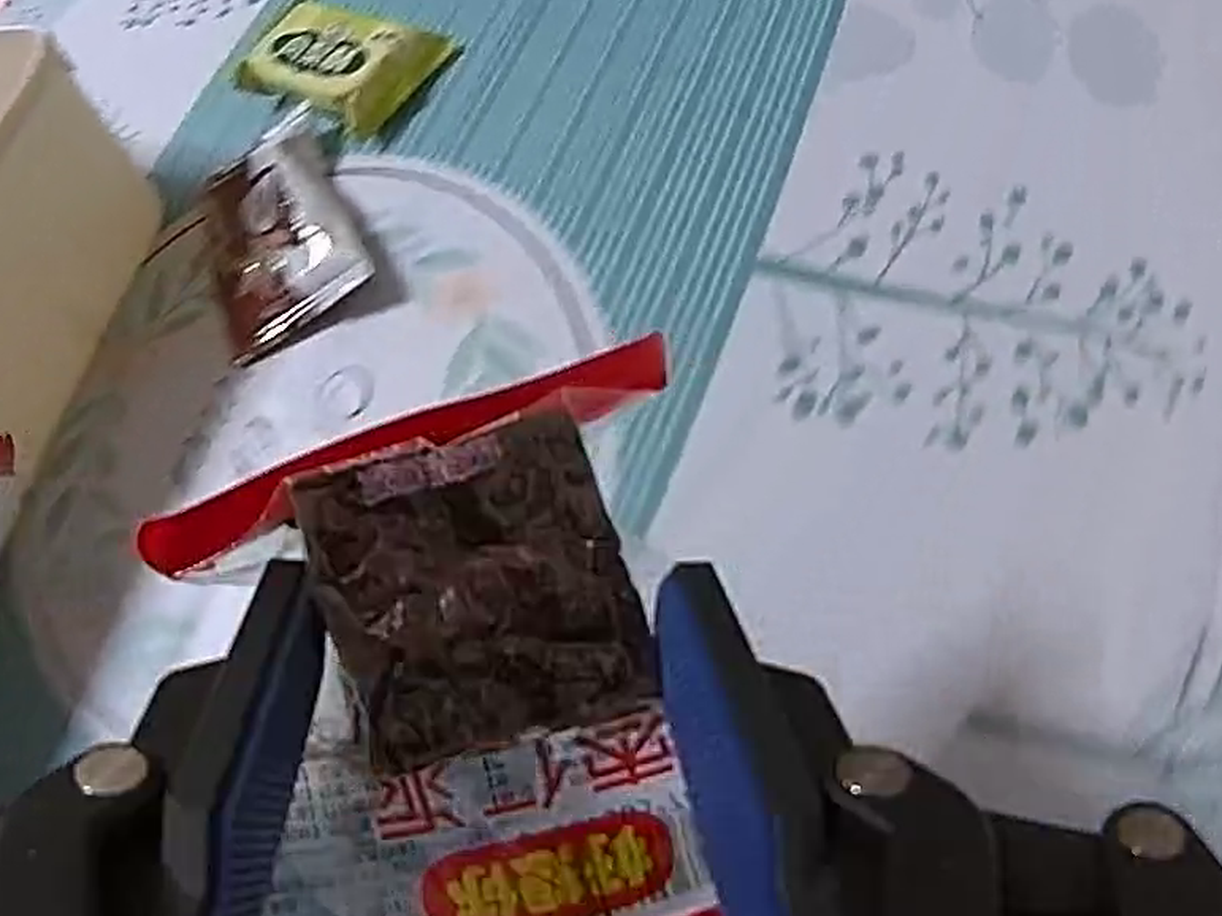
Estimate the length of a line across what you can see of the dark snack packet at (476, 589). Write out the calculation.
Real span: about 3.8 cm
Endpoints: (436, 447), (520, 743)
Span in the image = sqrt((520 - 436)^2 + (743 - 447)^2) = 308 px
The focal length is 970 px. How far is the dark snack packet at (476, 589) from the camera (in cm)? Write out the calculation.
Depth = focal length * real span / span in the image = 970 * 3.8 / 308 = 12.0 cm
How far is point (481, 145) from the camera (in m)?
0.303
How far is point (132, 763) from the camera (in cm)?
7.6
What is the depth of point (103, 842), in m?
0.067
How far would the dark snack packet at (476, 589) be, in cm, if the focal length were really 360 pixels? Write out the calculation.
Depth = focal length * real span / span in the image = 360 * 3.8 / 308 = 4.4 cm
